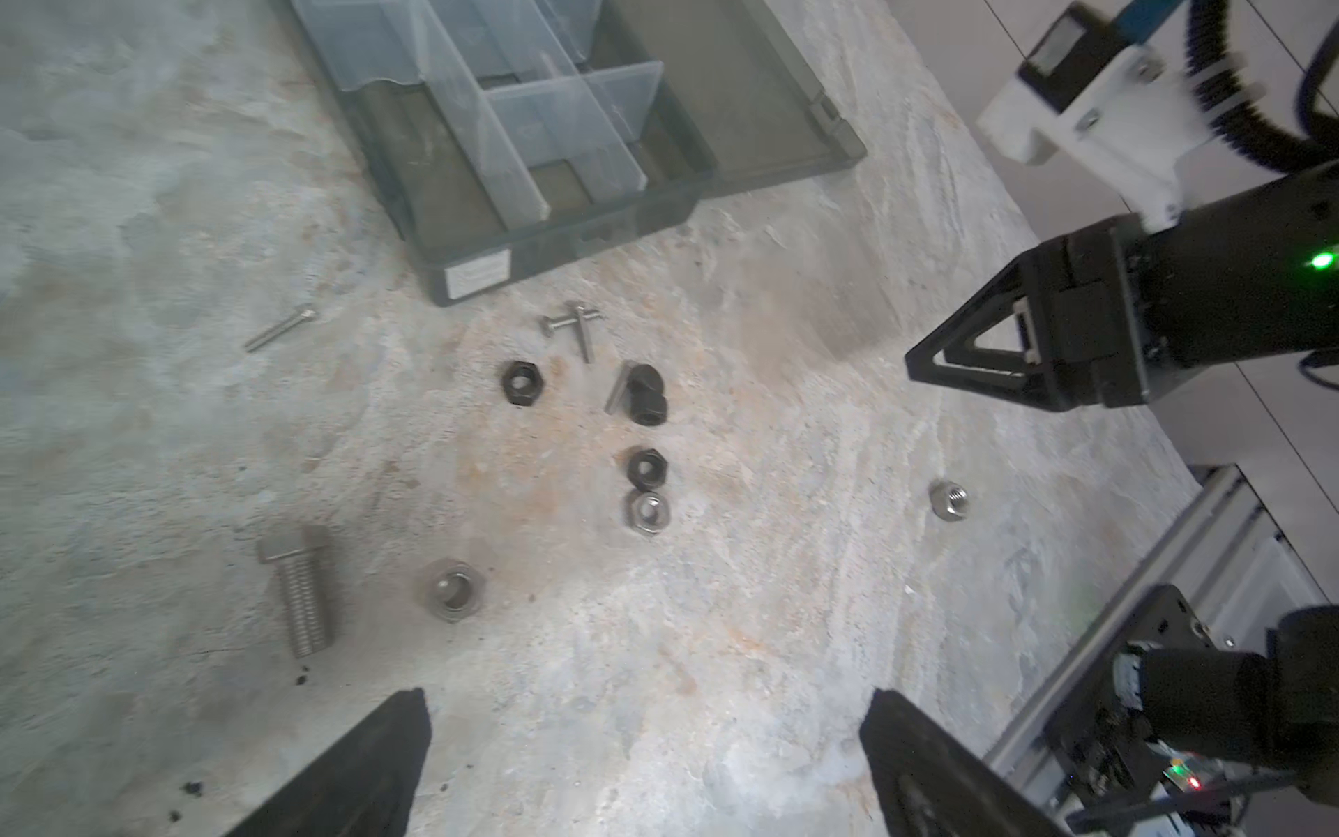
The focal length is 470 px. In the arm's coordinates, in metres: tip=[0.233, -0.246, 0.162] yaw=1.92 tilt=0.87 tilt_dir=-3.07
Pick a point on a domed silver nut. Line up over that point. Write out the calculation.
Domed silver nut: pixel (949, 499)
Going straight down, the gripper lands at: (547, 668)
Offset right in the picture ≈ 0.278 m
Offset up in the picture ≈ 0.096 m
Picture right, in the arm's axes = (cos(yaw), sin(yaw)) = (cos(1.92), sin(1.92)) = (-0.342, 0.940)
Picture up, in the arm's axes = (-sin(yaw), cos(yaw)) = (-0.940, -0.342)
Move = offset right * picture right + offset up * picture up = 0.278 * (-0.342, 0.940) + 0.096 * (-0.940, -0.342) = (-0.185, 0.228) m
Target = tip + move = (0.233, -0.246) + (-0.185, 0.228) = (0.048, -0.018) m
Distance to move = sqrt((-0.185)^2 + 0.228^2) = 0.294 m
Lined up already (within 0.02 m)? 0.294 >= 0.02, so no
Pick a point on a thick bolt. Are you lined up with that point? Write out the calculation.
Thick bolt: pixel (300, 590)
Going straight down, the gripper lands at: (547, 668)
Offset right in the picture ≈ -0.104 m
Offset up in the picture ≈ 0.030 m
Picture right, in the arm's axes = (cos(yaw), sin(yaw)) = (cos(1.92), sin(1.92)) = (-0.342, 0.940)
Picture up, in the arm's axes = (-sin(yaw), cos(yaw)) = (-0.940, -0.342)
Move = offset right * picture right + offset up * picture up = -0.104 * (-0.342, 0.940) + 0.030 * (-0.940, -0.342) = (0.007, -0.108) m
Target = tip + move = (0.233, -0.246) + (0.007, -0.108) = (0.240, -0.354) m
Distance to move = sqrt(0.007^2 + (-0.108)^2) = 0.108 m
Lined up (within 0.02 m)? 0.108 >= 0.02, so no
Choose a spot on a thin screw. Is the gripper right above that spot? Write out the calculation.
Thin screw: pixel (280, 330)
Going straight down, the gripper lands at: (547, 668)
Offset right in the picture ≈ -0.141 m
Offset up in the picture ≈ 0.146 m
Picture right, in the arm's axes = (cos(yaw), sin(yaw)) = (cos(1.92), sin(1.92)) = (-0.342, 0.940)
Picture up, in the arm's axes = (-sin(yaw), cos(yaw)) = (-0.940, -0.342)
Move = offset right * picture right + offset up * picture up = -0.141 * (-0.342, 0.940) + 0.146 * (-0.940, -0.342) = (-0.089, -0.182) m
Target = tip + move = (0.233, -0.246) + (-0.089, -0.182) = (0.144, -0.428) m
Distance to move = sqrt((-0.089)^2 + (-0.182)^2) = 0.203 m
Lined up (within 0.02 m)? 0.203 >= 0.02, so no
